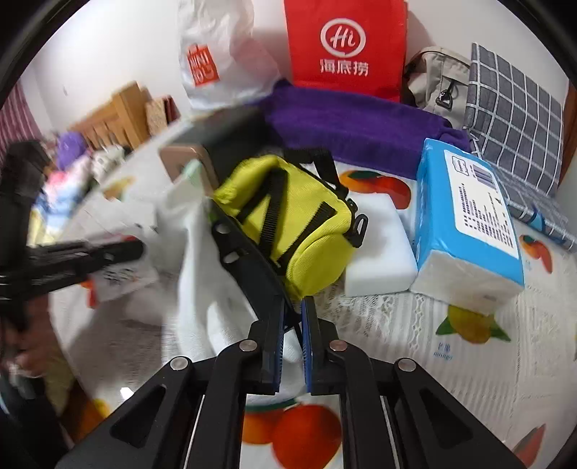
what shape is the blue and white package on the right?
a rectangular box shape
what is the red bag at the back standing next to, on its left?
it's next to a white plastic bag with an orange-red logo.
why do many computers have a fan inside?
the fan moves air through to keep the parts from overheating.
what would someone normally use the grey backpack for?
carrying belongings
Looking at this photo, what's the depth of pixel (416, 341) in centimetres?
12.7 cm
